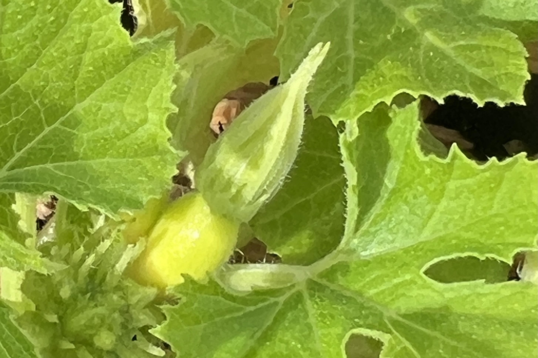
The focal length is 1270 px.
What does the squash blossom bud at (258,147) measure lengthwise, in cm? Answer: 5.2
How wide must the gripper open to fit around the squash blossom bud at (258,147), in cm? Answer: 1.9
